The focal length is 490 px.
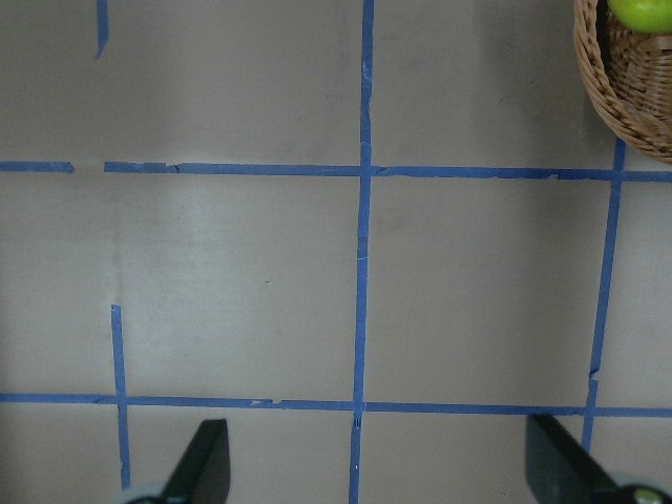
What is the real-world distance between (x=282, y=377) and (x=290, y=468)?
0.335ft

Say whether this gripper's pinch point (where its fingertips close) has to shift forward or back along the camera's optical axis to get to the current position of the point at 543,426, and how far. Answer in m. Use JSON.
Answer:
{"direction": "back", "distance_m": 0.026}

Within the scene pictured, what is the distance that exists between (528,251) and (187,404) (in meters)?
0.375

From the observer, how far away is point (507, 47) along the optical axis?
1.437 feet

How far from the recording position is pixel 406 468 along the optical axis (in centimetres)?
51.1

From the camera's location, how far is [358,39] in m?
0.440

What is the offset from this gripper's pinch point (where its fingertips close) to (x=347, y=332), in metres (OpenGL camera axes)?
(-0.003, -0.022, -0.327)

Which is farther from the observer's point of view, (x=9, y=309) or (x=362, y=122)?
(x=9, y=309)

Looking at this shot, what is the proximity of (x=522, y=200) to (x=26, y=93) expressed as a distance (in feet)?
1.560

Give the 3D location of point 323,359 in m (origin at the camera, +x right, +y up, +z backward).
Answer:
(-0.014, -0.108, -0.492)

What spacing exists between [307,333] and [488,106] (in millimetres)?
276

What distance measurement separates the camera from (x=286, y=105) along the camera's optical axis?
1.479 feet

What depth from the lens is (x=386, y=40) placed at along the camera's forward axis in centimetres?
43.9

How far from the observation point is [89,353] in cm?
49.7

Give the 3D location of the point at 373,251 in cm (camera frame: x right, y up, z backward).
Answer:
(3.4, 0.1, -47.2)

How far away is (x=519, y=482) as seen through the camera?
511 millimetres

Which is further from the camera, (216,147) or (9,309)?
(9,309)

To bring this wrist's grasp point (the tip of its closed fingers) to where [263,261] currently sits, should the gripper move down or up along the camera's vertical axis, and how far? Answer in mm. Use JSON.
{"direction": "up", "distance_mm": 48}

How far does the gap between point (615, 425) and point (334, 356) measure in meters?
0.297

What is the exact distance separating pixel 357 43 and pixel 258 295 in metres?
0.254

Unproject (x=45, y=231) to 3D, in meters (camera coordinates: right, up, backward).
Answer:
(-0.286, 0.020, -0.476)

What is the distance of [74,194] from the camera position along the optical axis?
1.540 ft

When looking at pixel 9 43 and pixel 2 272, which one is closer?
pixel 9 43

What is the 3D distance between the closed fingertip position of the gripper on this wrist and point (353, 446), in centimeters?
37.7

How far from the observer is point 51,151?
463 mm
